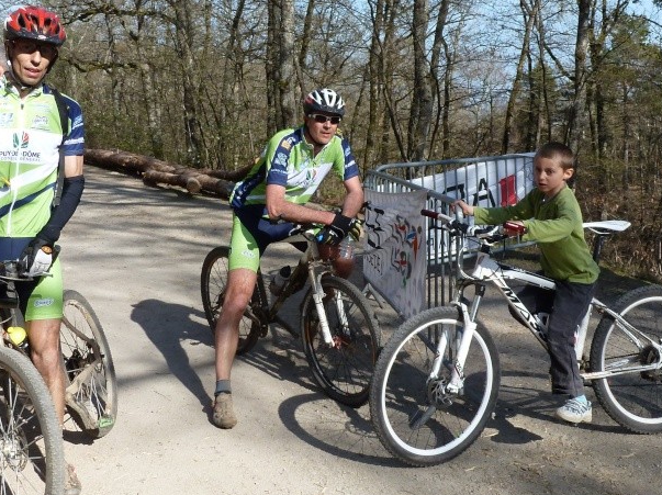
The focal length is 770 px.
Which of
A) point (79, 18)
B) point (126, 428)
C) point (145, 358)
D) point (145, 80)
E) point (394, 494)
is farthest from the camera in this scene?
point (145, 80)

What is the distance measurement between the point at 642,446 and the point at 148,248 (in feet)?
20.9

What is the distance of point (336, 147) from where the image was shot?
16.0ft

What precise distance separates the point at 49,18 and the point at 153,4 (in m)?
22.4

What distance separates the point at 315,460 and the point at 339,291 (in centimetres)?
104

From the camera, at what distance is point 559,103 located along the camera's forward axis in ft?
96.0

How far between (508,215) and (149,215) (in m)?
8.13

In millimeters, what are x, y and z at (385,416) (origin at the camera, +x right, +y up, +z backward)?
(269, -828, -3765)

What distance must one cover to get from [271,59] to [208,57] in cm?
181

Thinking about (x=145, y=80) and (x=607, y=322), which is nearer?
(x=607, y=322)

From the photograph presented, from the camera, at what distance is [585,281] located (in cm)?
425

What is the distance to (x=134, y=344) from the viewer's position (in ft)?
19.1

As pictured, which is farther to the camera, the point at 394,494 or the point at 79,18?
the point at 79,18

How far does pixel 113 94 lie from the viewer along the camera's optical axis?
2812cm

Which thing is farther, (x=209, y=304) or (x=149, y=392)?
(x=209, y=304)

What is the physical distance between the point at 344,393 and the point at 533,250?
5.39m

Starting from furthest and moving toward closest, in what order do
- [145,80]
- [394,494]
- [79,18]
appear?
1. [145,80]
2. [79,18]
3. [394,494]

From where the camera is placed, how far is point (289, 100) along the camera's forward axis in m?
15.6

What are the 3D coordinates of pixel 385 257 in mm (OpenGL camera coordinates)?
(440, -79, -6178)

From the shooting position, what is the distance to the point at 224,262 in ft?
19.4

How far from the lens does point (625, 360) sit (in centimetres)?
443

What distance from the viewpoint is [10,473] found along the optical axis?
327 centimetres

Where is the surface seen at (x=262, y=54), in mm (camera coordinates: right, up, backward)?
(-2016, 5726, -22952)
